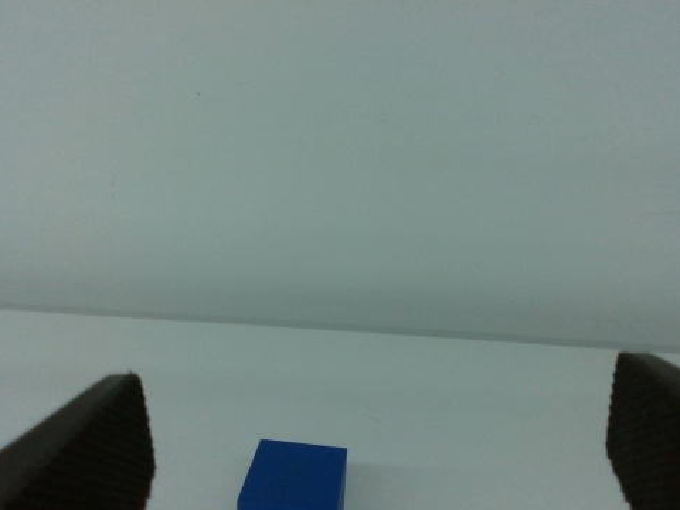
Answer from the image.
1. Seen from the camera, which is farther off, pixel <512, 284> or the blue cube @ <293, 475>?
I think pixel <512, 284>.
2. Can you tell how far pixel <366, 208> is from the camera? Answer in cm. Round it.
I'd estimate 62 cm.
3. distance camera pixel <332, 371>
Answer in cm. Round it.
That's 54 cm.
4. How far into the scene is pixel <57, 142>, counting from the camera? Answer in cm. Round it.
The camera is 60 cm from pixel <57, 142>.
